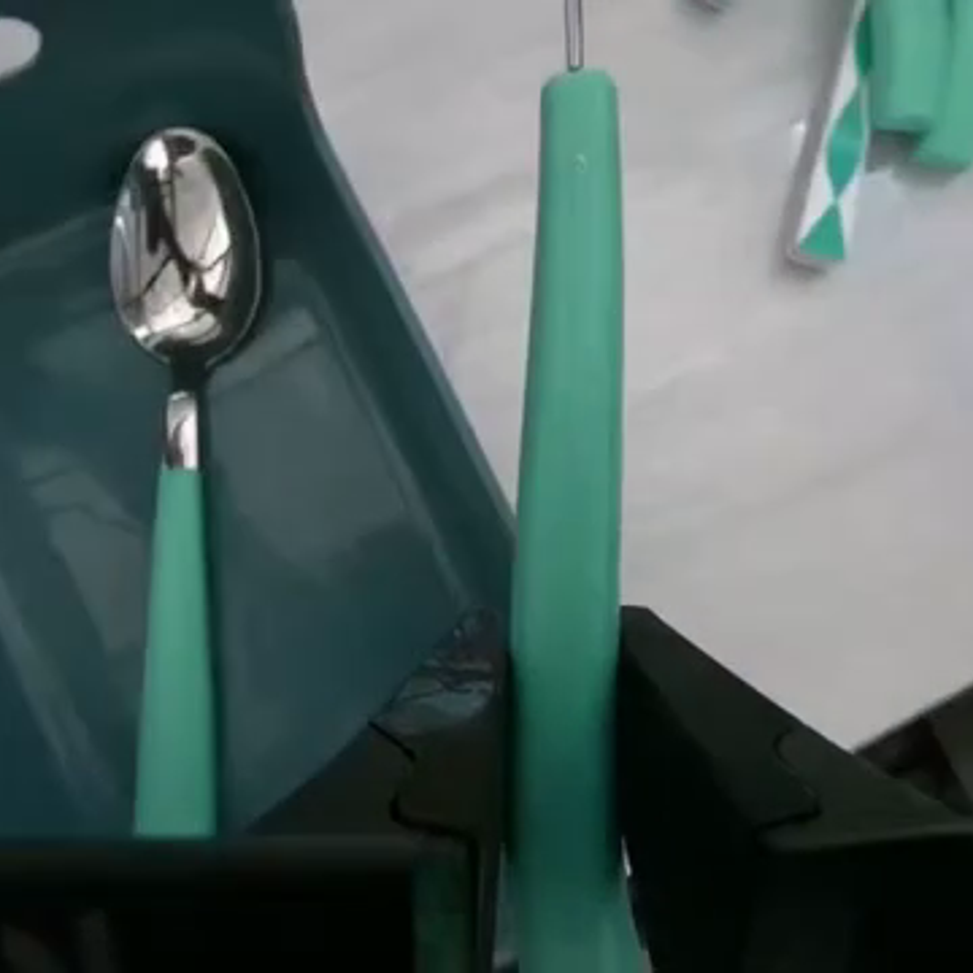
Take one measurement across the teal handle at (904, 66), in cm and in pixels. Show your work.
True span ≈ 2.0 cm
Endpoints: (874, 66), (947, 66)
Apparent span = 947 − 874 = 73 px
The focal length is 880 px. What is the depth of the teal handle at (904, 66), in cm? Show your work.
Distance = focal length × true span ÷ apparent span = 880 × 2.0 ÷ 73 = 24.1 cm
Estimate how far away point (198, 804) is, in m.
0.218
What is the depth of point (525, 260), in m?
0.246
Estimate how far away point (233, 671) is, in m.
0.232
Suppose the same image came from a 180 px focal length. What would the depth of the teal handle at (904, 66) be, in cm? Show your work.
Distance = focal length × true span ÷ apparent span = 180 × 2.0 ÷ 73 = 4.9 cm
